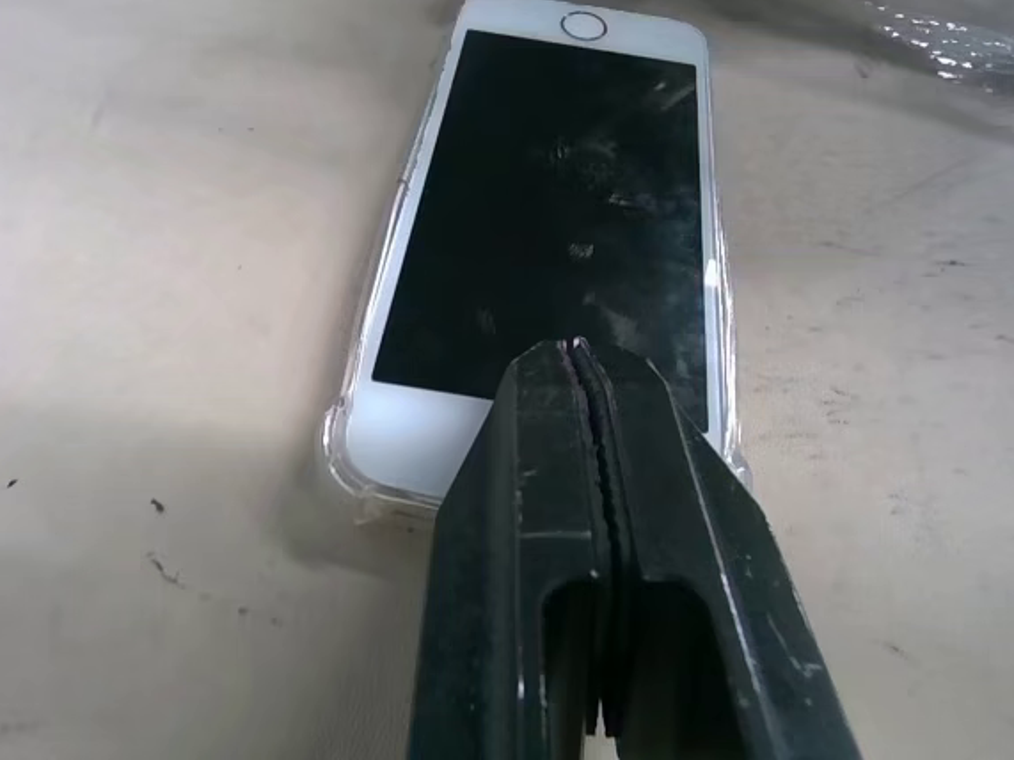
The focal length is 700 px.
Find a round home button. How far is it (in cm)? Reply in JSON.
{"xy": [586, 27], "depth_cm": 16.1}
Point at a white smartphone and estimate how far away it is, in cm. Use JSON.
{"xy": [554, 217], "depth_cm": 12.7}
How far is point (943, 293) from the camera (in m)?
0.13
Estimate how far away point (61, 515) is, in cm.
8.9
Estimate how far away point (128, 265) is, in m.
0.12
